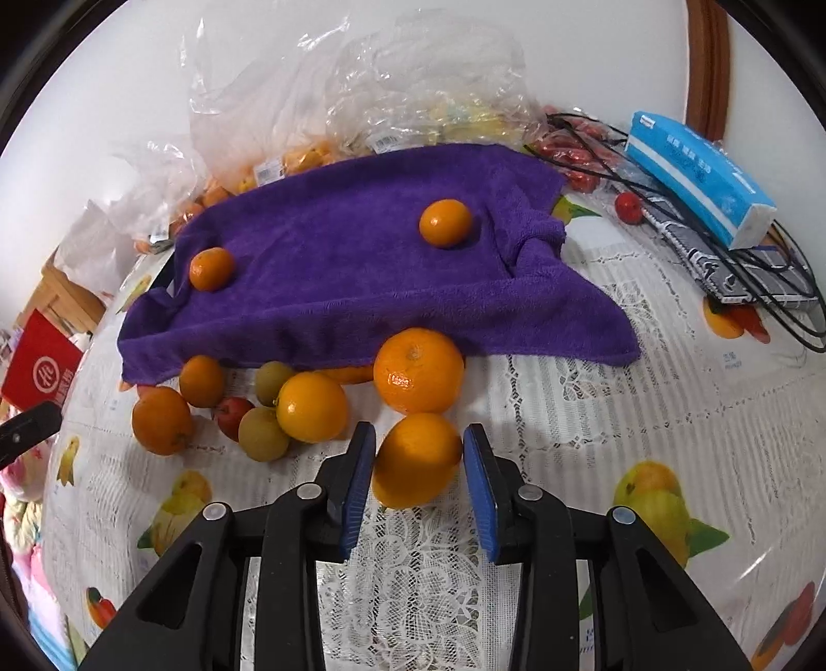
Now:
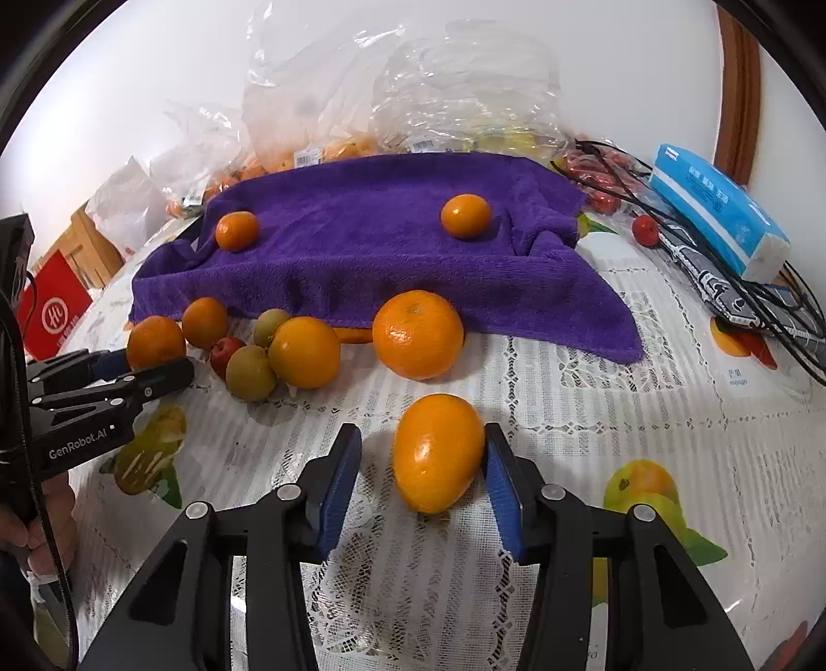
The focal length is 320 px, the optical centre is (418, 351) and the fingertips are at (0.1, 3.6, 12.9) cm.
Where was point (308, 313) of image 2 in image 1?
[306, 362]
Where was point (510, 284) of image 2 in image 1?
[504, 310]
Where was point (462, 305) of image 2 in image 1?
[458, 330]
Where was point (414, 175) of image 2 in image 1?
[382, 177]
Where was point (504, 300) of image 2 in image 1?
[499, 320]
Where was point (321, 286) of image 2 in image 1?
[314, 333]
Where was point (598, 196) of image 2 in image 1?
[575, 175]
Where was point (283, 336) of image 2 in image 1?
[288, 398]
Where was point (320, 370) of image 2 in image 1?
[330, 424]
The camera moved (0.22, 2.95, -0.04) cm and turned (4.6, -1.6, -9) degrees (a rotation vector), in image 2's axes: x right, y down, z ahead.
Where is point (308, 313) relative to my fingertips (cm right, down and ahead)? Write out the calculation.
Same point in image 1: (306, 362)
Lens distortion: small
Corrected for the turn = (306, 362) rotated by (-4.6, 1.6, 9) degrees = (313, 371)
Shift in y = 371 − 313 = 58 px
Pixels from centre = 371 − 351 = 20 px
Depth = (focal length × move down − pixels from centre × move ahead) ÷ shift = (320 × 2.95 − 20 × (-0.04)) ÷ 58 = (944 − (-0.8)) ÷ 58 = 944.8 ÷ 58 = 16.3 cm
Right of the camera ≈ -5.9 cm
Down from the camera ≈ -2.1 cm
Offset = (right, down, depth) − fingertips = (-5.9, -2.1, 16.3) − (0.1, 3.6, 12.9) = (-6.0, -5.7, 3.4) cm
Between the fingers? no
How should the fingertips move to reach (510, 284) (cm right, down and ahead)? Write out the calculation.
Same point in image 1: (504, 310)
Lens distortion: small
Corrected for the turn = (504, 310) rotated by (-4.6, 1.6, 9) degrees = (517, 350)
Shift in y = 350 − 284 = 66 px
Pixels from centre = 350 − 351 = -1 px
Depth = (focal length × move down − pixels from centre × move ahead) ÷ shift = (320 × 2.95 − (-1) × (-0.04)) ÷ 66 = (944 − 0.04) ÷ 66 = 943.96 ÷ 66 = 14.3 cm
Right of the camera ≈ 4.3 cm
Down from the camera ≈ -3.1 cm
Offset = (right, down, depth) − fingertips = (4.3, -3.1, 14.3) − (0.1, 3.6, 12.9) = (4.2, -6.7, 1.4) cm
Between the fingers? no
